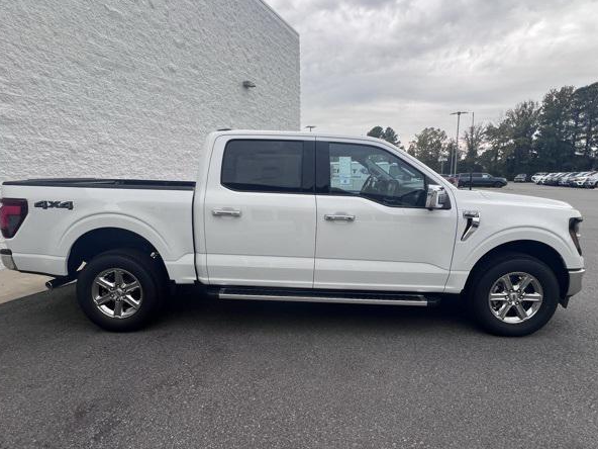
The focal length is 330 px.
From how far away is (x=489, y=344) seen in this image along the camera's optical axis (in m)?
3.28

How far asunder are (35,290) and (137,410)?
3.38 meters

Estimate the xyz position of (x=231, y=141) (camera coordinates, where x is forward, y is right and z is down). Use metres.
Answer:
(3.41, -0.70, -0.87)

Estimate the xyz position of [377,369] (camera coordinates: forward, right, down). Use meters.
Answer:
(2.85, 0.67, 1.25)

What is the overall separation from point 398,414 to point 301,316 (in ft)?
5.60

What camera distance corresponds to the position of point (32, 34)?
17.4ft

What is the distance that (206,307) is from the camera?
410 centimetres

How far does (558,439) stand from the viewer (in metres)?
2.14

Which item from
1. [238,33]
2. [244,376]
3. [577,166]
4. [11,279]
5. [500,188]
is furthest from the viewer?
[577,166]

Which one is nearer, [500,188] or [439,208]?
[439,208]

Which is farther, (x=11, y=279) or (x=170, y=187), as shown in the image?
(x=11, y=279)

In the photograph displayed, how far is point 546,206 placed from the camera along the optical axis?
11.0 ft

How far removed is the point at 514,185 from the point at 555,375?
52.2m

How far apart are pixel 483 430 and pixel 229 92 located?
34.0 ft

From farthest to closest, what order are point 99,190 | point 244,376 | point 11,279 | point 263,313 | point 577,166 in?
point 577,166 → point 11,279 → point 263,313 → point 99,190 → point 244,376

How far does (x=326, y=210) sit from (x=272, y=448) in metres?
1.98

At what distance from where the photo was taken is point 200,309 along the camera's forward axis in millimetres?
4030

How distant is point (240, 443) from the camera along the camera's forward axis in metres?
2.07

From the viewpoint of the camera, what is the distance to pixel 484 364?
2.94 metres

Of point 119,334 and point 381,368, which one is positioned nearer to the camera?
point 381,368

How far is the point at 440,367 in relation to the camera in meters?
2.89

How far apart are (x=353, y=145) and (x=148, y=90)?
615 centimetres

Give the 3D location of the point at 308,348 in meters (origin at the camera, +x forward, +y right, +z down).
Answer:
(3.18, 0.09, 1.19)
